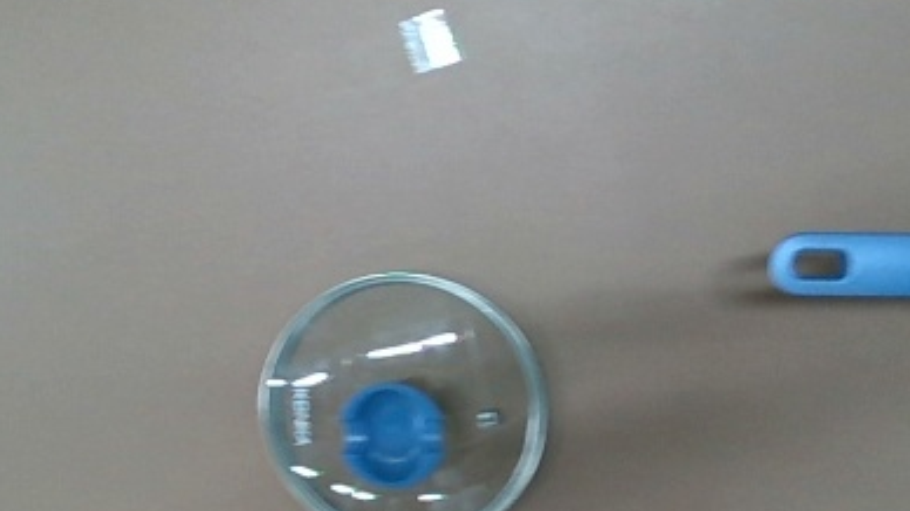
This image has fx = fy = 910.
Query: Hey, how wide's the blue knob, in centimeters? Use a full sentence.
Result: The physical width of the blue knob comes out to 5.5 cm.
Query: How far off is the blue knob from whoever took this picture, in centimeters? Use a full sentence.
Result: Seen from the camera, the blue knob lies at a depth of 50.9 cm.
